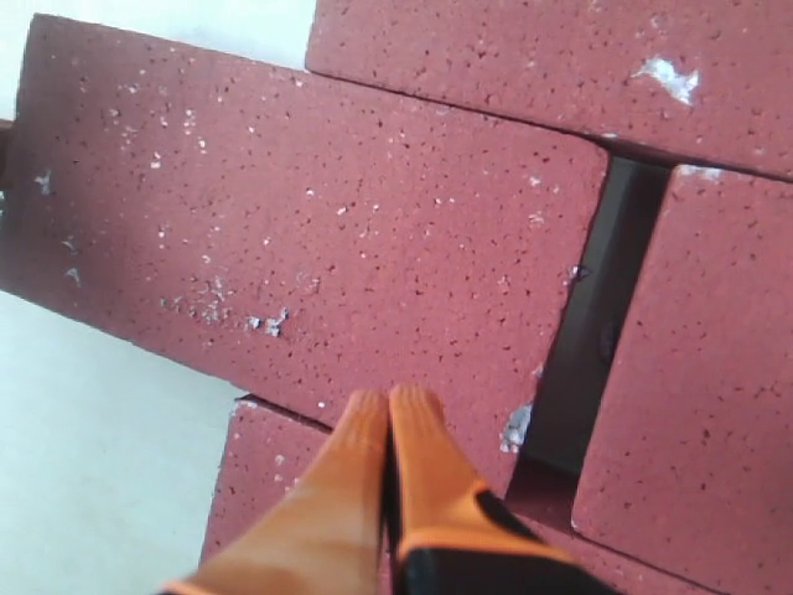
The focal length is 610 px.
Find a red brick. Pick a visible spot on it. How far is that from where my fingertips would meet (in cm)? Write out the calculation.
Where the fingertips would meet: pixel (392, 433), depth: about 12.0 cm
Red brick: pixel (414, 229), depth: about 20.6 cm
Ahead = object depth - fingertip depth = 20.6 - 12.0 = 8.6 cm
Right of the fingertips: about 0.7 cm
Down from the fingertips: about -4.6 cm
Total distance = sqrt(ahead^2 + right^2 + down^2) = sqrt(8.6^2 + 0.7^2 + (-4.6)^2) = 9.8 cm
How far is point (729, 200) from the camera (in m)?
0.17
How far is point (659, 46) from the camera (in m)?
0.18
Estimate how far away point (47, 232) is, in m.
0.26
